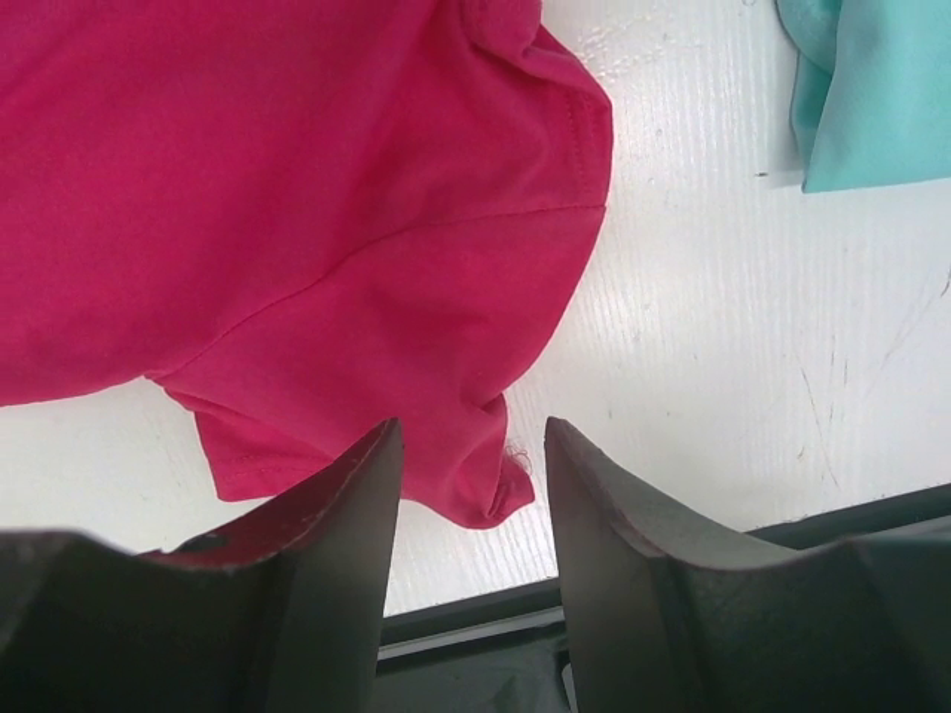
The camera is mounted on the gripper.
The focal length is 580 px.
> In which horizontal direction in the image must the cloth at (315, 216) be moved to line up with the gripper?
Right.
> The pink sleeve at (427, 323) moves left: farther from gripper? Reply YES or NO.
YES.
> In the image, to move the cloth at (315, 216) to the pink sleeve at (427, 323), is the direction down or up?
Down.
> Does a forward translation of 200 millimeters leave the gripper's fingertips short of the point level with the cloth at (315, 216)? Reply YES or NO.
NO.
